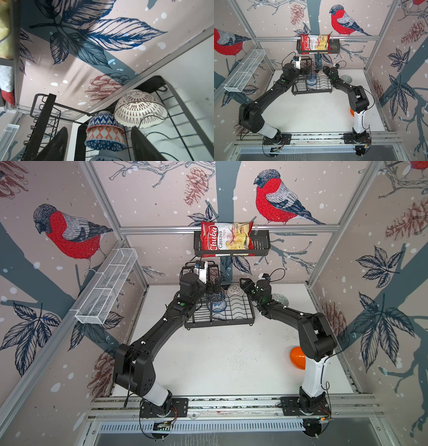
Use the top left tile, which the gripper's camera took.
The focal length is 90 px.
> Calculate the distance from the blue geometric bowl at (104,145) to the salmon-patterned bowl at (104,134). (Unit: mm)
52
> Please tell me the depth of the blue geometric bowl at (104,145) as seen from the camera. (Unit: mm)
259
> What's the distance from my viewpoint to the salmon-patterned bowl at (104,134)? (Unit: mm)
230
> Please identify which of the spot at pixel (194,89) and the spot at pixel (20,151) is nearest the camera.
spot at pixel (194,89)
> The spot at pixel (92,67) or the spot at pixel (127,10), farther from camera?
spot at pixel (92,67)
